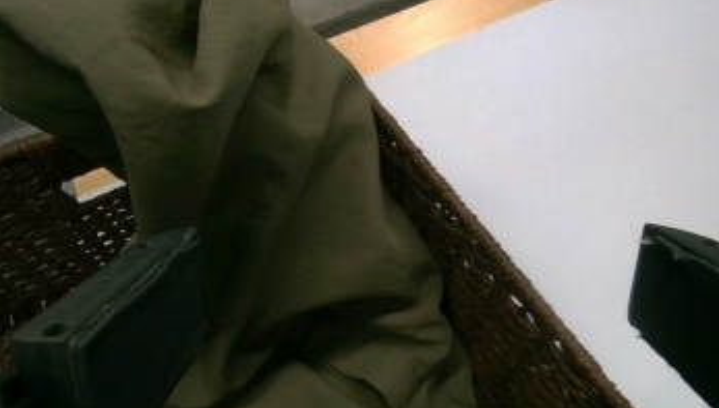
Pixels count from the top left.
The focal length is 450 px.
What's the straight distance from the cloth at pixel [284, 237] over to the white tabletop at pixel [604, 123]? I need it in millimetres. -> Roughly 318 millimetres in a straight line.
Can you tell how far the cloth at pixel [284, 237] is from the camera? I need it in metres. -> 0.184 metres or so.
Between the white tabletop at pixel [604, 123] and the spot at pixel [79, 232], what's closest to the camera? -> It's the spot at pixel [79, 232].
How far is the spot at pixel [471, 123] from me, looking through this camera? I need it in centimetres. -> Estimated at 38.6 centimetres.
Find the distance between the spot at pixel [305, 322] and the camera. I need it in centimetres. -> About 20.3 centimetres.
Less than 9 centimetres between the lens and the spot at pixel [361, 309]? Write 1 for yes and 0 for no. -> 0
